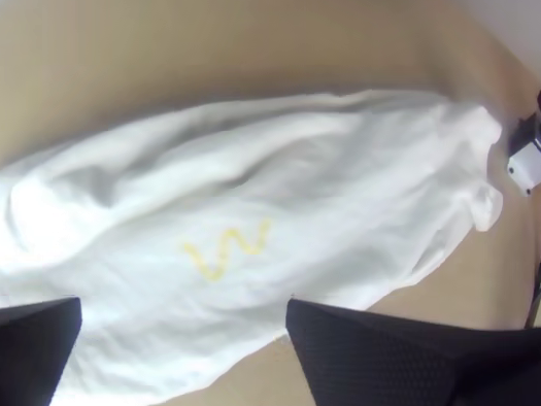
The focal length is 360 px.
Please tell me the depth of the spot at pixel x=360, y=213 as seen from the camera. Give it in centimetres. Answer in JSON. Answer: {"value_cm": 25.7}
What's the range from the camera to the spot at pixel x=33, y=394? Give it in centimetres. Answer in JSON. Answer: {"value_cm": 6.3}
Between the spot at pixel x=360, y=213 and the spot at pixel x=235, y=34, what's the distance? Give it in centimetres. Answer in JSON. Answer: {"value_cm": 23.5}
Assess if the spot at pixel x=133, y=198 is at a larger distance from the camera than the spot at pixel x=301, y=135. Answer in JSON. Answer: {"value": false}
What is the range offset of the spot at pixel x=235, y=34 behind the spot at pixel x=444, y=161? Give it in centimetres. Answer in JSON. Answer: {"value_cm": 6.5}
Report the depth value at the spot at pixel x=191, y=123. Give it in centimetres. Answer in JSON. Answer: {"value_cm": 26.4}
